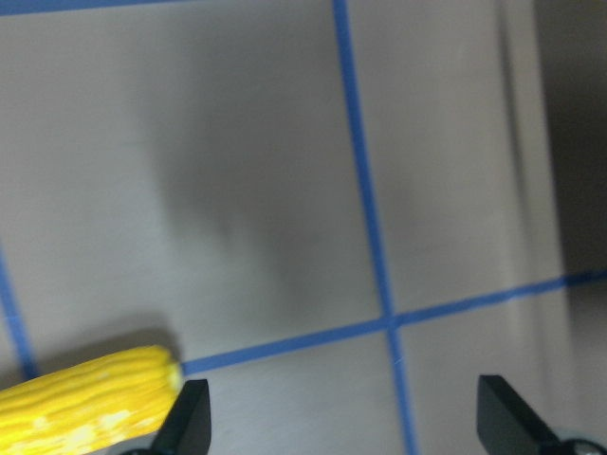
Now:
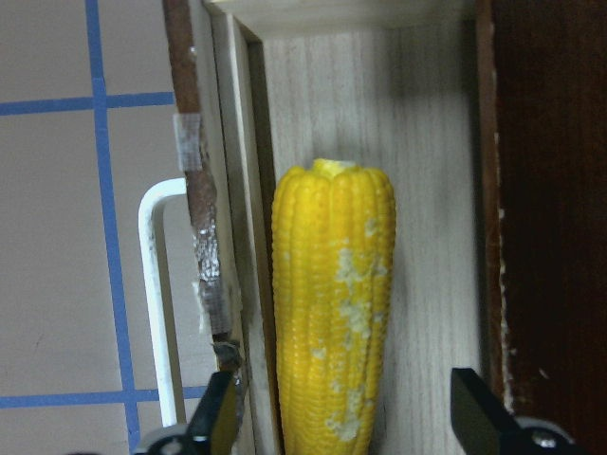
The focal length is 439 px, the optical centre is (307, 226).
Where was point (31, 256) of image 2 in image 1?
[268, 171]
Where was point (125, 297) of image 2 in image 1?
[378, 207]
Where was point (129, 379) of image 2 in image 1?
[386, 302]
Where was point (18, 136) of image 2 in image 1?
[242, 19]
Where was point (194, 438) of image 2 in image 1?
on the gripper
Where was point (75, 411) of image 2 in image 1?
[328, 350]
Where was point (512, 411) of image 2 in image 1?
on the gripper
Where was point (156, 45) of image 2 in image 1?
out of view
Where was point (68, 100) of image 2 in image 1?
out of view
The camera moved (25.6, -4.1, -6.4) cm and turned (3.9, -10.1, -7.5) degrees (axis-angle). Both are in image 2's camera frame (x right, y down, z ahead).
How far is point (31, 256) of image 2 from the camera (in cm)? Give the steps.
Same point in image 1: (268, 171)
Lens distortion: small
Without the rotation = (268, 171) rotated by (-3.9, 10.1, 7.5) degrees = (351, 202)
Shift in x = 351 − 31 = 320 px
Pixels from centre = 351 − 307 = 44 px
Depth = (focal length × move right − pixels from centre × move ahead) ÷ shift = (439 × 25.6 − 44 × (-6.4)) ÷ 320 = (11238.4 − (-281.6)) ÷ 320 = 11520 ÷ 320 = 36.0 cm
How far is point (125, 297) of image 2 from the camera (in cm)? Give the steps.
Same point in image 1: (378, 207)
Lens distortion: small
Without the rotation = (378, 207) rotated by (-3.9, 10.1, 7.5) degrees = (460, 252)
Shift in x = 460 − 125 = 335 px
Pixels from centre = 460 − 307 = 153 px
Depth = (focal length × move right − pixels from centre × move ahead) ÷ shift = (439 × 25.6 − 153 × (-6.4)) ÷ 335 = (11238.4 − (-979.2)) ÷ 335 = 12217.6 ÷ 335 = 36.5 cm
